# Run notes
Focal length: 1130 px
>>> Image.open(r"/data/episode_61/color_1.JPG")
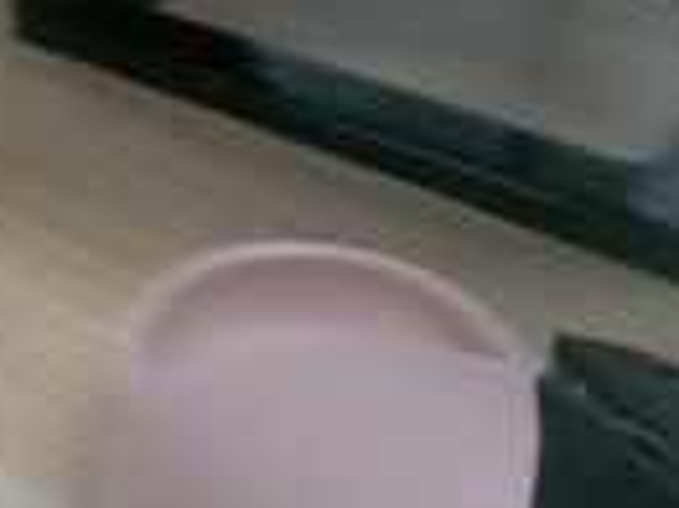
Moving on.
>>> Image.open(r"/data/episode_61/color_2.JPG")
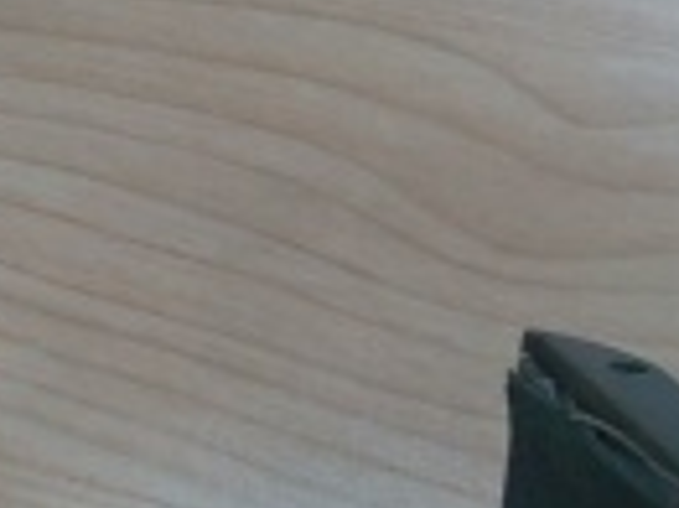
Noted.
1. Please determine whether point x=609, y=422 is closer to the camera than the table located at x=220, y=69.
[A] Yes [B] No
[A] Yes
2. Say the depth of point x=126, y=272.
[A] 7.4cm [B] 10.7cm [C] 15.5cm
[C] 15.5cm
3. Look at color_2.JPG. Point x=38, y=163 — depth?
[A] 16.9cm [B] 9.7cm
[A] 16.9cm
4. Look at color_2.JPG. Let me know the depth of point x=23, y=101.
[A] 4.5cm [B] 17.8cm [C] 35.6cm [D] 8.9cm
[B] 17.8cm
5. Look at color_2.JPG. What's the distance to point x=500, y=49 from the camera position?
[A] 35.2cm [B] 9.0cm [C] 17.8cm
[C] 17.8cm
